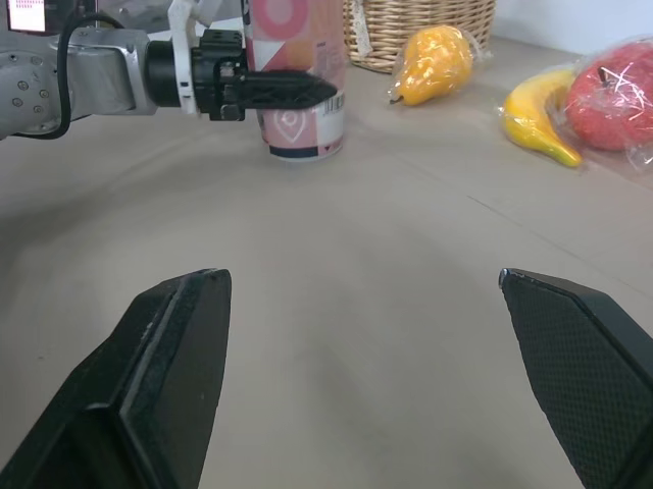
Operator: The pear width (centimeters)?
Robot: 6.9 centimetres.
Operator: Could you estimate how far the banana is from the camera (centimeters)?
Robot: 32.9 centimetres.
Operator: I want to know how far the pear is from the camera. In centimeters, please.
Robot: 37.2 centimetres.
